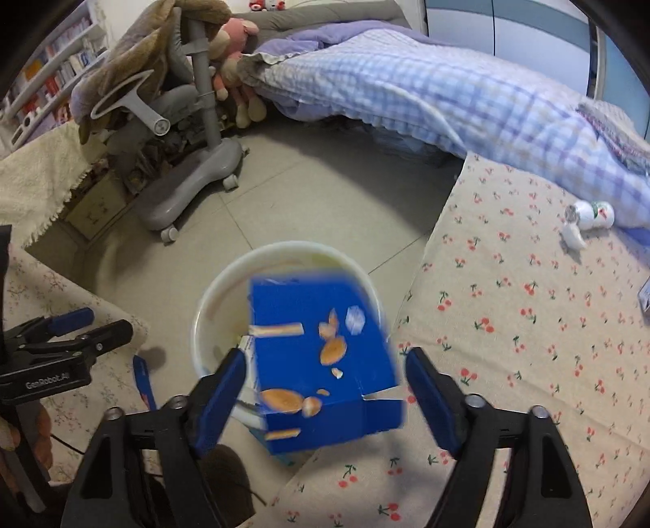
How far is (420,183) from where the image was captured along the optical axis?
74.1 centimetres

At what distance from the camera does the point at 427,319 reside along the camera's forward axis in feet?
0.622

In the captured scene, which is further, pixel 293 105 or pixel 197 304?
pixel 293 105

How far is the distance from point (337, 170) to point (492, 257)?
2.487 feet

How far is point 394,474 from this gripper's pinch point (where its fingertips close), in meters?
0.100

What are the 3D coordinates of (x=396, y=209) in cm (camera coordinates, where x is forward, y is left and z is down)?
(69.2, -20.3, -22.5)

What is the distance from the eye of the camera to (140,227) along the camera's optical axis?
0.937 m

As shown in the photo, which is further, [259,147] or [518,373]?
[259,147]

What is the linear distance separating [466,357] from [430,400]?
0.365 feet

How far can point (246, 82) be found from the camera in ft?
2.994

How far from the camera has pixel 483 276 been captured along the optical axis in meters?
0.196

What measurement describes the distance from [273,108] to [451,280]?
4.721 feet

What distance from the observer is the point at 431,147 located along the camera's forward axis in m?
0.724

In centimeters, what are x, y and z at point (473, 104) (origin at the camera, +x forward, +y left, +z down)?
(32.4, -28.1, -34.7)

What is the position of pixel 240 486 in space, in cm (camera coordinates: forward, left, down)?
(33.5, 16.2, 37.4)

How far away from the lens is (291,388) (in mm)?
96

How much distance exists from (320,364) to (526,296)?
196 millimetres

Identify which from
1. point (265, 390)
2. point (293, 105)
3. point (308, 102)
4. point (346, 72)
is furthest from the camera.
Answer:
point (293, 105)

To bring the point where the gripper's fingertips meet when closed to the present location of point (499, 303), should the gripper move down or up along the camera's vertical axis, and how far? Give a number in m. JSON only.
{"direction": "up", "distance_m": 0.022}

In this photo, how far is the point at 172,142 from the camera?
1.095 meters

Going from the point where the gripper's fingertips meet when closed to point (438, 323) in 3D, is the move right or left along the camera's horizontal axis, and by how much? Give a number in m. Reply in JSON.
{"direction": "right", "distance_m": 0.088}

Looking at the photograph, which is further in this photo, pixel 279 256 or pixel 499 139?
pixel 499 139

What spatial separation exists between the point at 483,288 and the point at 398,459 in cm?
15.5

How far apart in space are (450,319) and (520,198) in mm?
209

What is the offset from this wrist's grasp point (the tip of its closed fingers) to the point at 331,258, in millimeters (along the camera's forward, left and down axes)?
(123, -3, -64)

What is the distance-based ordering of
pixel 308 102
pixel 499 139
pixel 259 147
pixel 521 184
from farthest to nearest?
pixel 259 147 > pixel 308 102 > pixel 499 139 > pixel 521 184

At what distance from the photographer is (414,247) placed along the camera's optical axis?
0.612 metres
